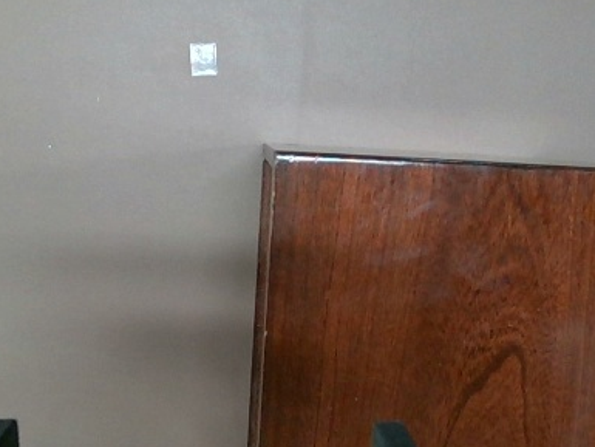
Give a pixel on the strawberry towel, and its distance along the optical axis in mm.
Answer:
not found
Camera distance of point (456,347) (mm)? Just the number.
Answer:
389
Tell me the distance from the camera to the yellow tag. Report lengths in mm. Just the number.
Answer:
not in this picture
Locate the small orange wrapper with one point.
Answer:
not visible
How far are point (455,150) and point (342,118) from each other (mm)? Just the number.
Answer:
113
